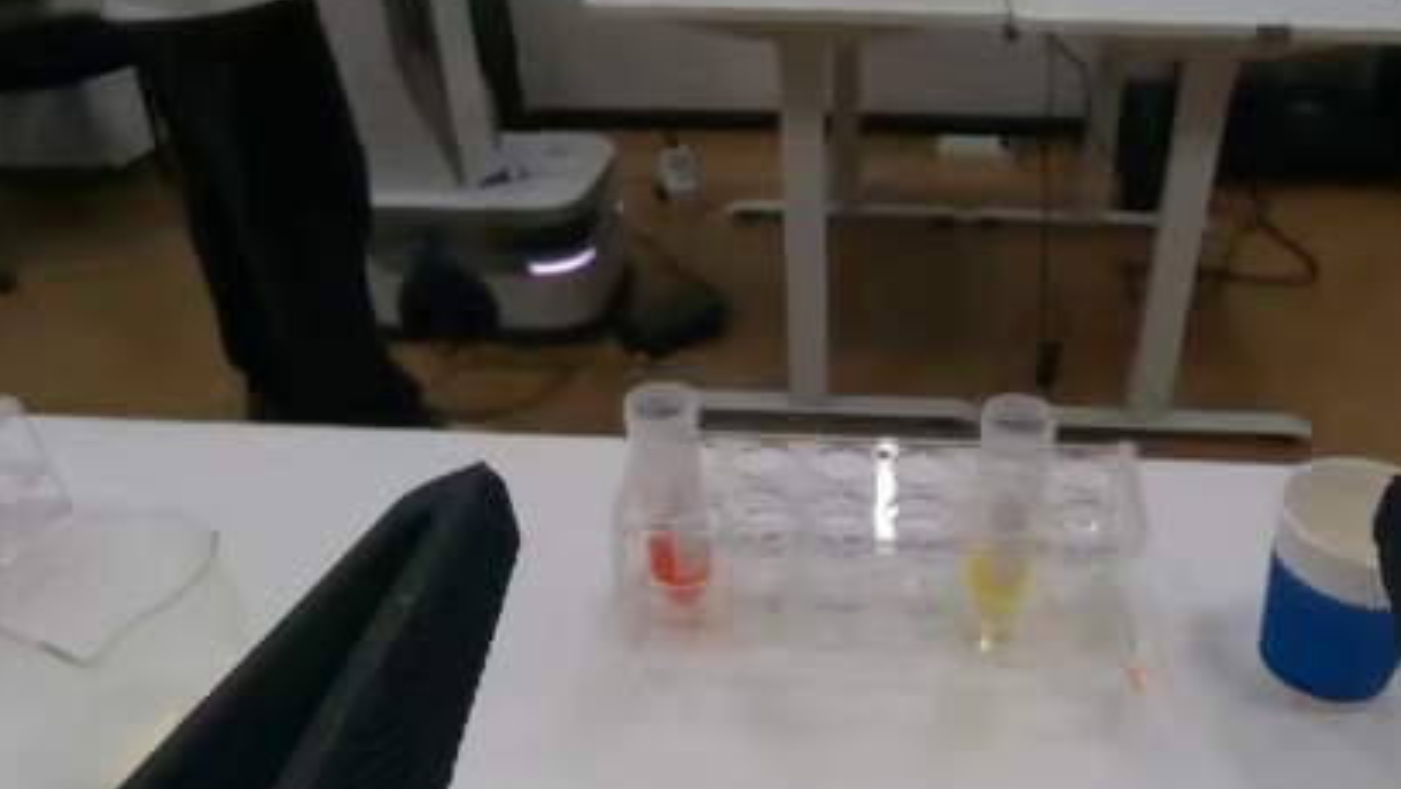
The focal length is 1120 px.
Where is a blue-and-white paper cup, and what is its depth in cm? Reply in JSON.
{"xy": [1326, 618], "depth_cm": 46.4}
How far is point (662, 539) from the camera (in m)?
0.500
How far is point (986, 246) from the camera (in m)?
2.642
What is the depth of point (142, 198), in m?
2.886
